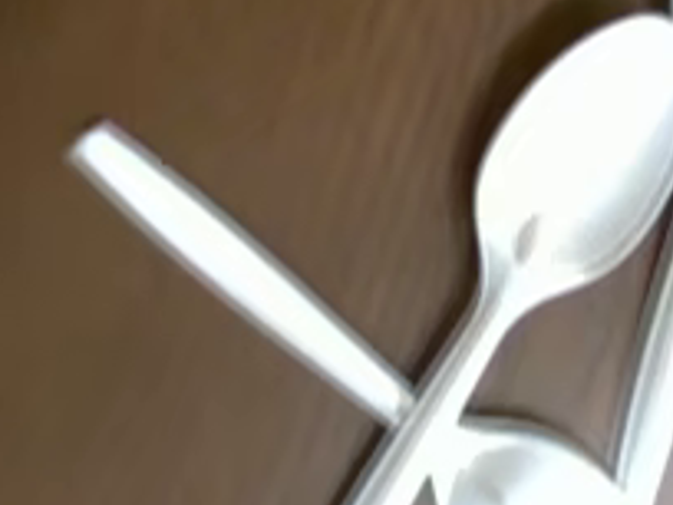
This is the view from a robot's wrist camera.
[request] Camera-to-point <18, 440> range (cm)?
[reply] 25.5 centimeters.
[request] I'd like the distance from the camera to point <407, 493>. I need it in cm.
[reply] 25.3 centimeters.
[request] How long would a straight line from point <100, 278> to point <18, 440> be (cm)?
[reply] 4.5 centimeters.
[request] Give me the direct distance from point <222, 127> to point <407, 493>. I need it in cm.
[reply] 9.6 centimeters.
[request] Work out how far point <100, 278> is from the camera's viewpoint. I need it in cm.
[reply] 24.8 centimeters.
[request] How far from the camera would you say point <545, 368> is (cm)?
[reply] 24.9 centimeters.
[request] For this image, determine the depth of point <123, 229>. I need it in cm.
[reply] 24.6 centimeters.
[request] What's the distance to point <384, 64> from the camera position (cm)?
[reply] 23.8 centimeters.
